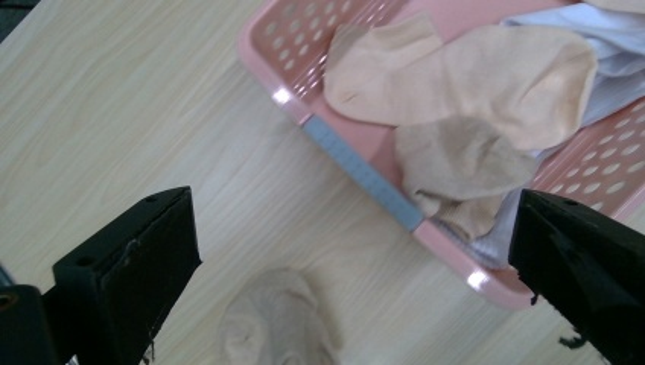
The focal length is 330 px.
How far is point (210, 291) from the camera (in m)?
0.263
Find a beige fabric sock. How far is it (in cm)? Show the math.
Pixel: (274, 333)
Edges: (224, 317), (318, 317)
Size in pixels = 318 - 224 = 94 px
Actual size ≈ 6.9 cm
Depth = focal length * actual size / size in pixels = 330 * 6.9 / 94 = 24.2 cm
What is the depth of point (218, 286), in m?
0.262
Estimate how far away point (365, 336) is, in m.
0.247
